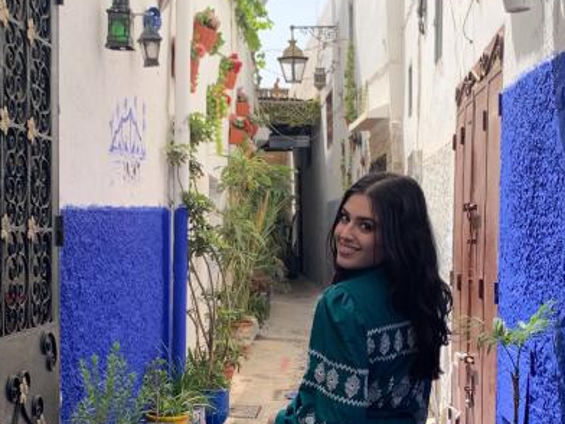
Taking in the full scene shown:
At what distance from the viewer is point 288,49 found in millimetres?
16266

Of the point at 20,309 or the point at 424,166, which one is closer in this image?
the point at 20,309

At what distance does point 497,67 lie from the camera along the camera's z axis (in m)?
4.98

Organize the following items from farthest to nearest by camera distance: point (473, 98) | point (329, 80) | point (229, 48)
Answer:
point (329, 80) → point (229, 48) → point (473, 98)

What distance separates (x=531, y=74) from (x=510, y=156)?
528 millimetres

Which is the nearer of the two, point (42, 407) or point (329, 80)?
point (42, 407)

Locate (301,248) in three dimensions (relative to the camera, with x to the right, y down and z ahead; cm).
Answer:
(65, 121, 2751)

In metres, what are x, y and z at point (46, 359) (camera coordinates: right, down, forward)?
(-1.08, 0.68, 3.90)

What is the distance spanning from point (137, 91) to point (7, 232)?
108 inches

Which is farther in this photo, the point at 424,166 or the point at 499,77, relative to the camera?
the point at 424,166

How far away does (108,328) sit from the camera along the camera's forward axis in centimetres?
521

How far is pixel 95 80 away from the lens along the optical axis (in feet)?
16.3

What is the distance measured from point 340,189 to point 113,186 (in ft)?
42.8

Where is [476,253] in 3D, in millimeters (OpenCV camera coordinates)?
(1322, 280, 5634)

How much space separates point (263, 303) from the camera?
41.2ft

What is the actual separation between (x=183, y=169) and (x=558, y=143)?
4.32 metres

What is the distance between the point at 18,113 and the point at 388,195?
198 cm

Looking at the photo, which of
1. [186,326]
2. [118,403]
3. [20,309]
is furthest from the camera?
[186,326]

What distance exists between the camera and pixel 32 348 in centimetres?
370

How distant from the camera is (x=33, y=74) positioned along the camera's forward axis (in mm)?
3825

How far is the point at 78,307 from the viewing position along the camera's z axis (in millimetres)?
4549

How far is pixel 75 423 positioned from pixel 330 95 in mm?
16267

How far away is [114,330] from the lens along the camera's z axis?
17.6ft
